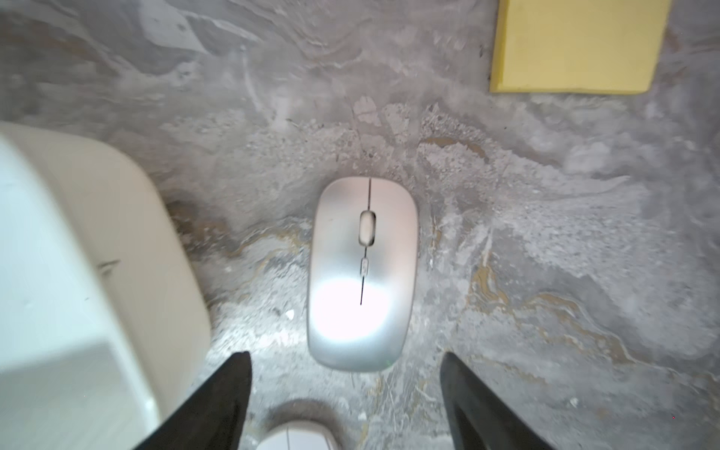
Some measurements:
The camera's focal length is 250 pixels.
The up/down move of the end effector in its own frame that lines it up with the silver mouse at column 364, row 272 is 4 millimetres up.
The camera sees the silver mouse at column 364, row 272 at a depth of 136 millimetres.
Taken left-right from the claw, the silver mouse at column 364, row 272 is located 9 millimetres to the right.
